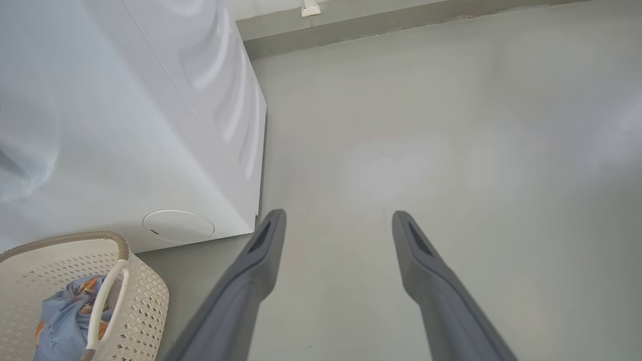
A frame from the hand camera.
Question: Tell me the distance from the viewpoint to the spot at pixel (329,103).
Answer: Approx. 69.2 centimetres

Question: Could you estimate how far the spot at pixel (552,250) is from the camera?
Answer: Approx. 36.4 centimetres

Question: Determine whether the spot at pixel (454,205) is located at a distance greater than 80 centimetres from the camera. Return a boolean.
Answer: False

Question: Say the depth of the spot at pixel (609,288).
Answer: Approx. 31.8 centimetres

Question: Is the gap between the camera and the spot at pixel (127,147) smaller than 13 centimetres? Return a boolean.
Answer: False

